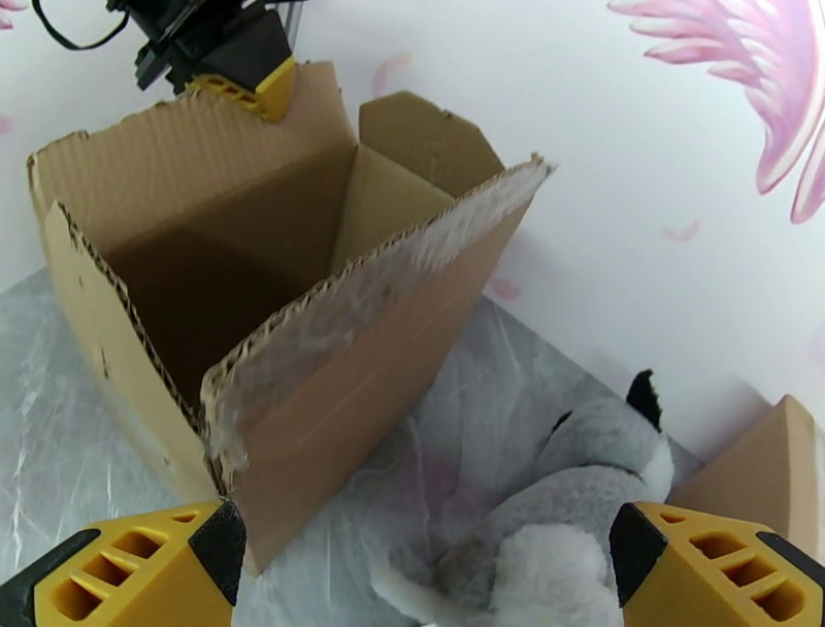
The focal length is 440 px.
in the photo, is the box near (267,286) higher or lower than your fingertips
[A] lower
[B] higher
B
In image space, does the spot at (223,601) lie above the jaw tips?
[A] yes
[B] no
B
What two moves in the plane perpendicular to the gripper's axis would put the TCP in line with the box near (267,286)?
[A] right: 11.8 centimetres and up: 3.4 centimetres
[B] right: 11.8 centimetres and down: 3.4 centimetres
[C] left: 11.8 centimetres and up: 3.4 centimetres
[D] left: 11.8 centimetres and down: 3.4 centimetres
D
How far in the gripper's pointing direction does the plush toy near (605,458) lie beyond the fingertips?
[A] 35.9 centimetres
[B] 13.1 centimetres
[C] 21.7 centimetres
B
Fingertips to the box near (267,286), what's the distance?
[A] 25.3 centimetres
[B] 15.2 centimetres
A
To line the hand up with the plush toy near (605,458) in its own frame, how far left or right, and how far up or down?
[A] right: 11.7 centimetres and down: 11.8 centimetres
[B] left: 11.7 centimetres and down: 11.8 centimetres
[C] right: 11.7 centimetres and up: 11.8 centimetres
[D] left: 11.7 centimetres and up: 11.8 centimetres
A
